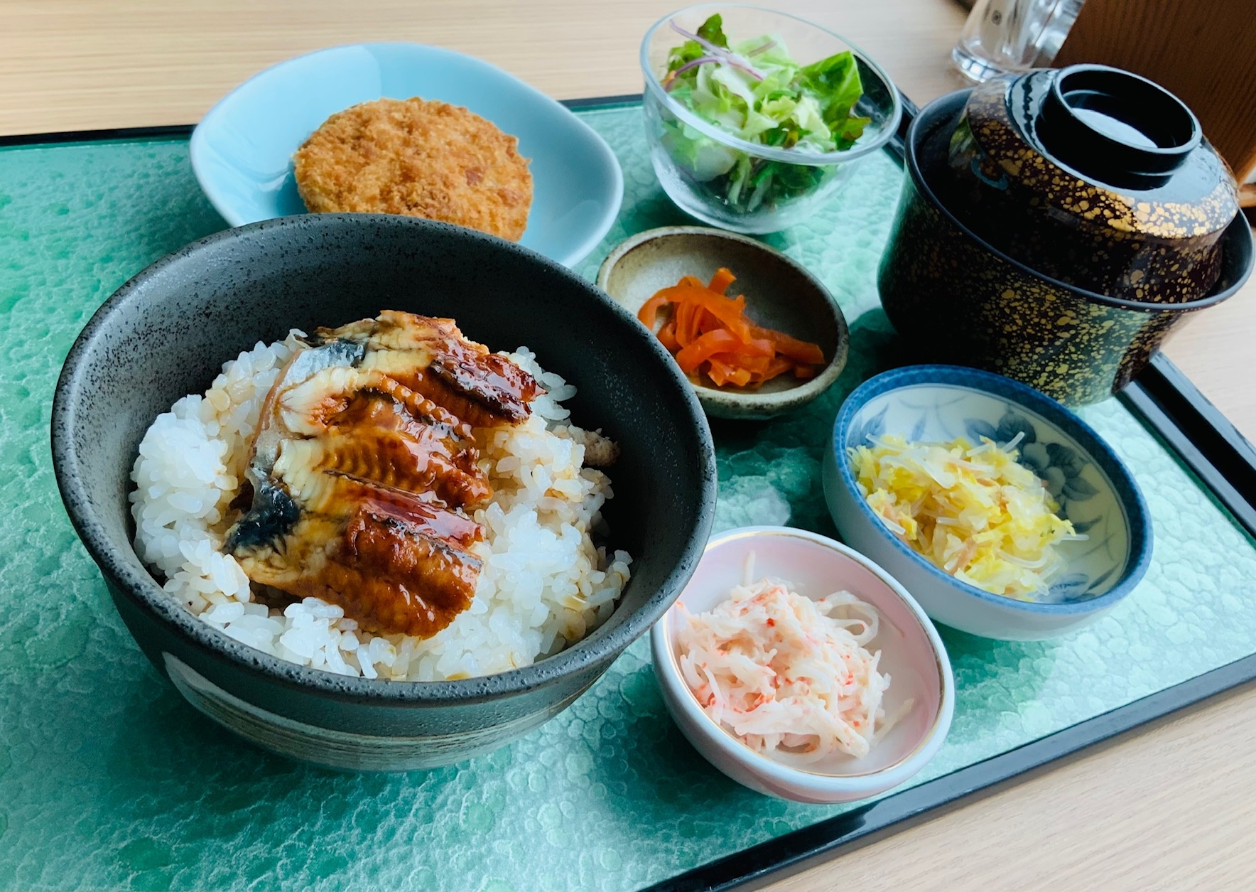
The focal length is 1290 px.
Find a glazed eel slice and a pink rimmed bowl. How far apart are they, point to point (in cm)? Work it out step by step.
Glazed eel slice: at (376, 470), depth: about 27.6 cm
Pink rimmed bowl: at (892, 640), depth: about 32.7 cm
Offset across the image: about 12.9 cm
Depth offset = 32.7 - 27.6 = 5.1 cm
Distance = sqrt(offset across the image^2 + depth offset^2) = sqrt(12.9^2 + 5.1^2) = 13.9 cm
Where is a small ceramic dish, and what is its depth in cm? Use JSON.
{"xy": [405, 73], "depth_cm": 45.8}
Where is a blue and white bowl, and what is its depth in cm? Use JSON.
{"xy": [1040, 451], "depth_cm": 38.9}
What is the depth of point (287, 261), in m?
0.296
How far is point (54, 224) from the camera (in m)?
0.387
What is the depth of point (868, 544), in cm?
34.4
